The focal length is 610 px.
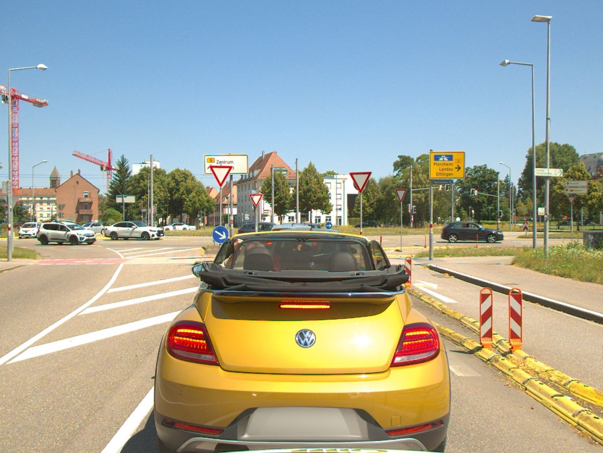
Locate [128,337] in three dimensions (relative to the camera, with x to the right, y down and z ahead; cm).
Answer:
(-235, 144, 829)

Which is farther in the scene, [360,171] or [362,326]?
[360,171]

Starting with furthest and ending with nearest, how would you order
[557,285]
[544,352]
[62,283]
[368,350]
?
[62,283] → [557,285] → [544,352] → [368,350]

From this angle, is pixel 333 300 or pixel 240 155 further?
pixel 240 155

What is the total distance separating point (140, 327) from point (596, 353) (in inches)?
243

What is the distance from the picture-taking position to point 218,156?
2537 cm

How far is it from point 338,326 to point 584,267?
14.5 m

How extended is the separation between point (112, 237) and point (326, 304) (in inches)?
1959

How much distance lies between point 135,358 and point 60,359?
873 millimetres

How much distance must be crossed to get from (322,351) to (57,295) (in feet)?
39.2

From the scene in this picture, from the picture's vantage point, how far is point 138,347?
753 centimetres

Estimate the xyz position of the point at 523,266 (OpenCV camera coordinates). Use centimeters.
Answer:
(718, 123, 1961)

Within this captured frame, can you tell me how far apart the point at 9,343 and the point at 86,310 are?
2.90 metres

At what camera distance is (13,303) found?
12562 millimetres

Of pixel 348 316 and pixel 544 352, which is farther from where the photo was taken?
pixel 544 352

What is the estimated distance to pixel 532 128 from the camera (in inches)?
1291

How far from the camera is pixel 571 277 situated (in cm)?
1565

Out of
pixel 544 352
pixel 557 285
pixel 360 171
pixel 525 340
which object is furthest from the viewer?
pixel 360 171

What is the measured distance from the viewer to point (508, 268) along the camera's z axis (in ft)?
62.2

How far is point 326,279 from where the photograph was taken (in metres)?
3.75

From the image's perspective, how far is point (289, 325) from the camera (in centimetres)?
340

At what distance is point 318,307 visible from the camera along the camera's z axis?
3.56 m

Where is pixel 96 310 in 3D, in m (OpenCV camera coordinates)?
(-3.71, 1.45, 11.06)
